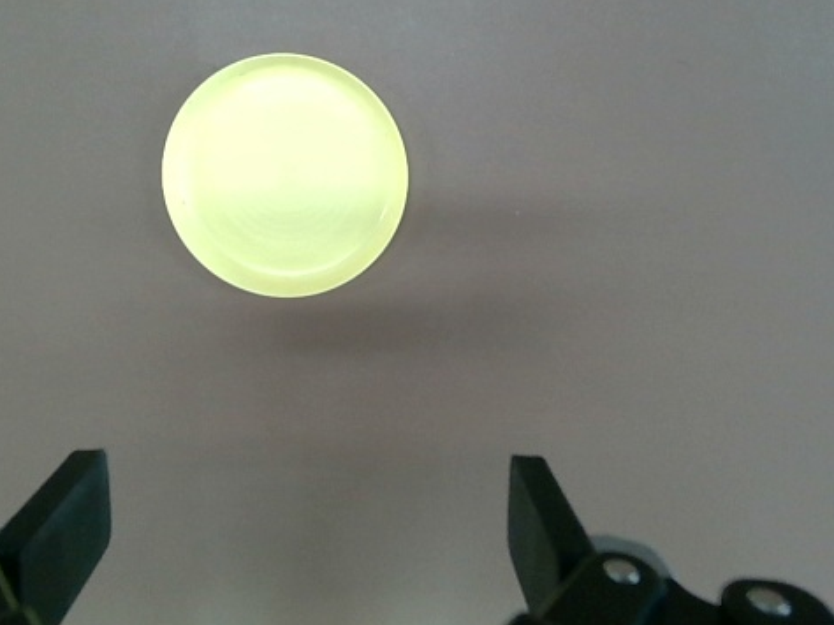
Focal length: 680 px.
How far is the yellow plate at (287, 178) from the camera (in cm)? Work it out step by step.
Real span ≈ 18.6 cm
Edge pixels: (230, 65), (339, 284)
Span in the image = sqrt((339 - 230)^2 + (284 - 65)^2) = 245 px
Depth = focal length * real span / span in the image = 680 * 18.6 / 245 = 51.6 cm
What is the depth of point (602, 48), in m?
0.514
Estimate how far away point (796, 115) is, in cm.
52.4
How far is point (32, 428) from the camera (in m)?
0.566
